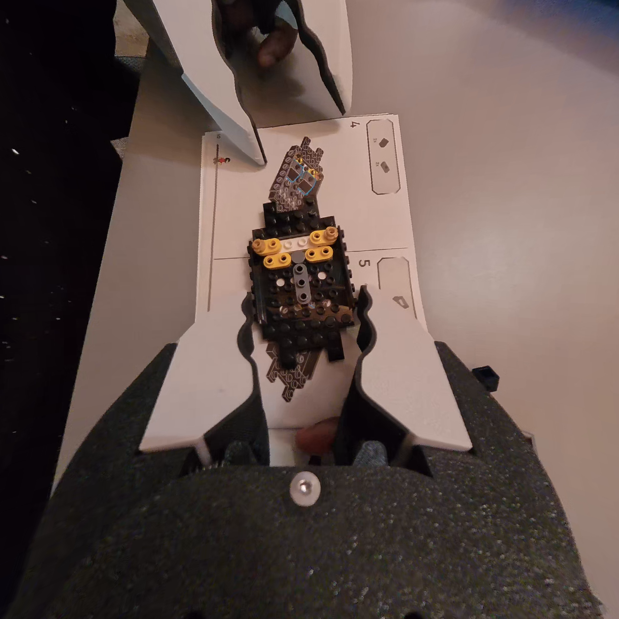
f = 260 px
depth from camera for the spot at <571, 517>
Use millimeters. It's roughly 116 millimeters from the lens.
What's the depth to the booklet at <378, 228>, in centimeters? 15.3 centimeters.
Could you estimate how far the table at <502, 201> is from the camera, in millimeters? The table at <502, 201> sits about 151 millimeters away.
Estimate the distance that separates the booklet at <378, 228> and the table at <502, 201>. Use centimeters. I'd say 7.3 centimeters.
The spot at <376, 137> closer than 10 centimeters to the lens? No
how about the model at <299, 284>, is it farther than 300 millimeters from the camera No
